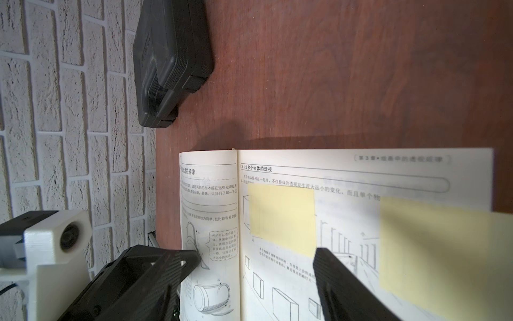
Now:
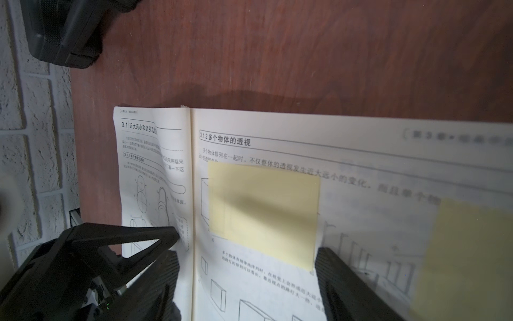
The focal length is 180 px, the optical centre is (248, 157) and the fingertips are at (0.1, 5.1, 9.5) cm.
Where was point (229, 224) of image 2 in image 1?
[262, 227]
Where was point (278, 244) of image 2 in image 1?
[294, 240]
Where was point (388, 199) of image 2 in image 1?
[353, 199]
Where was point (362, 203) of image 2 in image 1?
[340, 204]
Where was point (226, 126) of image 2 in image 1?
[257, 160]
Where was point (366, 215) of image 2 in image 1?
[343, 212]
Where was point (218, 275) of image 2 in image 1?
[257, 268]
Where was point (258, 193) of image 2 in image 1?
[278, 204]
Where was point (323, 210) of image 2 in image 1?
[318, 212]
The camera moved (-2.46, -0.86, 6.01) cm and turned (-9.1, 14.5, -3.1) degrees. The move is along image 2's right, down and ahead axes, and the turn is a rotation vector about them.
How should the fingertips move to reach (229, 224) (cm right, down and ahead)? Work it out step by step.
Same point in image 1: (262, 227)
Lens distortion: small, but non-square pixels can throw off triangulation
Estimated depth ≈ 13.8 cm
Right of the camera ≈ -1.5 cm
Down from the camera ≈ 4.8 cm
From the fingertips = (right, down, depth) - fingertips = (-1.5, 4.8, 13.8) - (0.1, 5.1, 9.5) = (-1.6, -0.3, 4.3) cm
If I closed now, would that point be between the fingertips? no
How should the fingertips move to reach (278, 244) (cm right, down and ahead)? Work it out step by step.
Same point in image 1: (294, 240)
Lens distortion: small
With the camera's turn undone = (294, 240) rotated by (9.1, -14.5, 3.1) degrees = (243, 207)
Disparity in y = 207 - 244 = -37 px
Pixels from centre = 207 - 157 = 50 px
Depth = (focal length · move down - pixels from centre · move ahead) / disparity = (180 · (-0.86) - 50 · 6.01) / (-37) = (-154.8 - 300.5) / (-37) = -455.3 / (-37) = 12.3 cm
Right of the camera ≈ 2.0 cm
Down from the camera ≈ 5.5 cm
From the fingertips = (right, down, depth) - fingertips = (2.0, 5.5, 12.3) - (0.1, 5.1, 9.5) = (1.9, 0.4, 2.8) cm
If I closed now, would that point be between the fingertips? no
